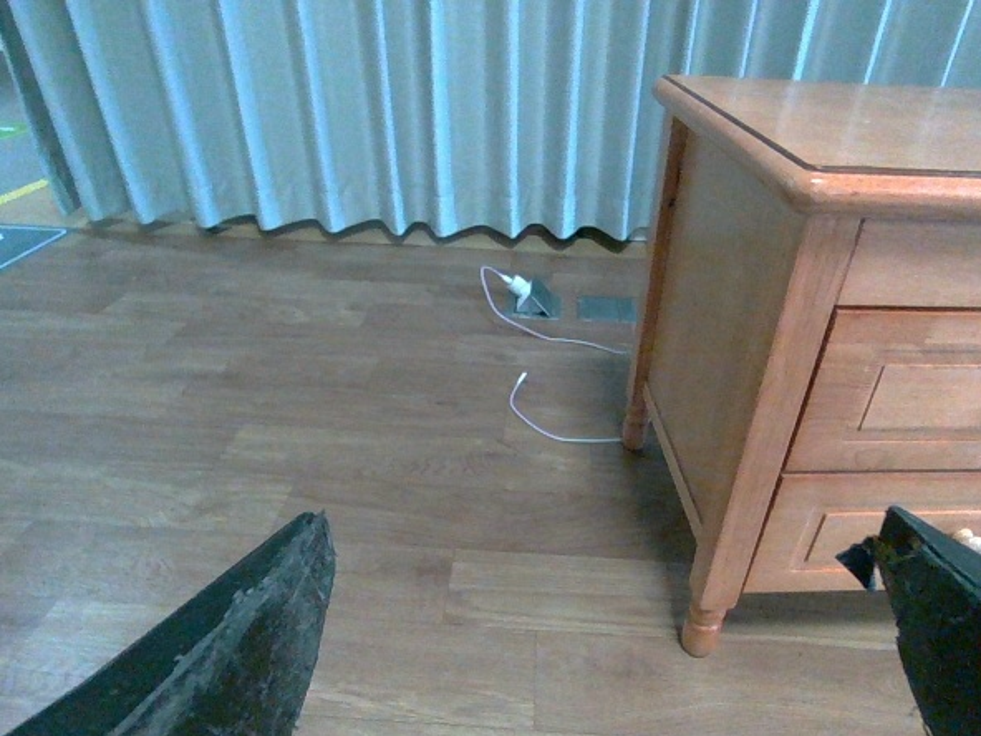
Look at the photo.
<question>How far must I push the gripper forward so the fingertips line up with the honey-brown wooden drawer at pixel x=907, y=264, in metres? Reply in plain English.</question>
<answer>The along-axis distance from the fingertips to the honey-brown wooden drawer at pixel x=907, y=264 works out to 0.341 m.</answer>
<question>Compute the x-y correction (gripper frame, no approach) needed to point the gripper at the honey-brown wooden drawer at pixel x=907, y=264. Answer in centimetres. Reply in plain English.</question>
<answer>The in-plane displacement from the gripper axis to the honey-brown wooden drawer at pixel x=907, y=264 amounts to 23.8 cm right and 6.7 cm down.</answer>
